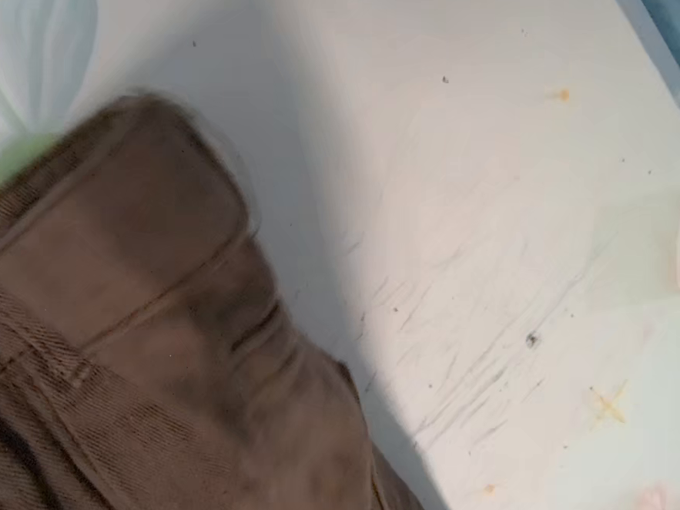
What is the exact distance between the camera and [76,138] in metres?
0.178

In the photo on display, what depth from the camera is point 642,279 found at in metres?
0.284

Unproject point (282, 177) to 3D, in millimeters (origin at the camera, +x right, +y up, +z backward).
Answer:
(-25, 28, -211)

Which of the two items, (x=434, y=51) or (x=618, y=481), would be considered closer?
(x=434, y=51)

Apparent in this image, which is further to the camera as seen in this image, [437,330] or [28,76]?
[437,330]

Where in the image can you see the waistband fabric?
(79,427)

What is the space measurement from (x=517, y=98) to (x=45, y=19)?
19.6cm

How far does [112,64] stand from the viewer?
0.185 m

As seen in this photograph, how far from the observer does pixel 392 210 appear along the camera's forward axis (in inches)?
9.07

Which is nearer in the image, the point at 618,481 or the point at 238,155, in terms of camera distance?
the point at 238,155

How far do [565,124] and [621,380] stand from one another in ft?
0.420

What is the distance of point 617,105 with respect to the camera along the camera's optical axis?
0.267m

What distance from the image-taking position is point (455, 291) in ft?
0.805

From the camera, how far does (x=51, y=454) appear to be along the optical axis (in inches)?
6.99

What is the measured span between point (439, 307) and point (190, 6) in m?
0.157

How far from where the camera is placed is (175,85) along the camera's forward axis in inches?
7.61

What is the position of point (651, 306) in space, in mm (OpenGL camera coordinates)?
(158, -27, -288)

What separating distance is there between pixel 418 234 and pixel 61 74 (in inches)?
6.10
